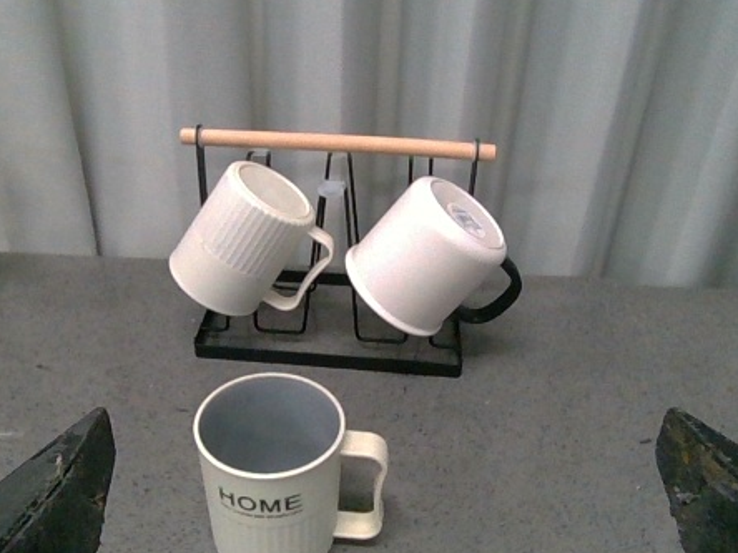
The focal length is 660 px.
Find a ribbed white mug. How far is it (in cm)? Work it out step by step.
Pixel: (243, 241)
Edge pixels: (212, 311), (297, 188)
Apparent size = sqrt((297 - 212)**2 + (311 - 188)**2) = 150 px
Actual size ~ 11.6 cm
Distance from the camera = focal length * actual size / apparent size = 660 * 11.6 / 150 = 51.0 cm
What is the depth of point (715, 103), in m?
0.596
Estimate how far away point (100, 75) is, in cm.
62.1
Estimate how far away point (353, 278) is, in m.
0.490
